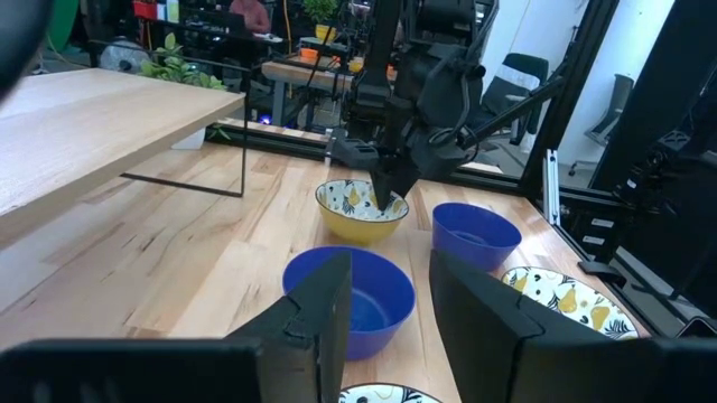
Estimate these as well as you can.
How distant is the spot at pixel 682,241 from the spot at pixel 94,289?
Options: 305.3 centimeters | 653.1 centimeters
305.3 centimeters
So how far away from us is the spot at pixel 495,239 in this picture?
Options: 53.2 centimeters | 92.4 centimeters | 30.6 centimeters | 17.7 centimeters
53.2 centimeters
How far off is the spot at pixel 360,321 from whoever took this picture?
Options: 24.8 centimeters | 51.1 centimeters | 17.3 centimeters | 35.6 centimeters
35.6 centimeters
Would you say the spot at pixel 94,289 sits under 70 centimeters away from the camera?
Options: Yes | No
Yes
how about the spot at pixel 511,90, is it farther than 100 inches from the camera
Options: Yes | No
Yes
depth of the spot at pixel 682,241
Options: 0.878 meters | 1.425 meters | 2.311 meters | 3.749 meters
2.311 meters
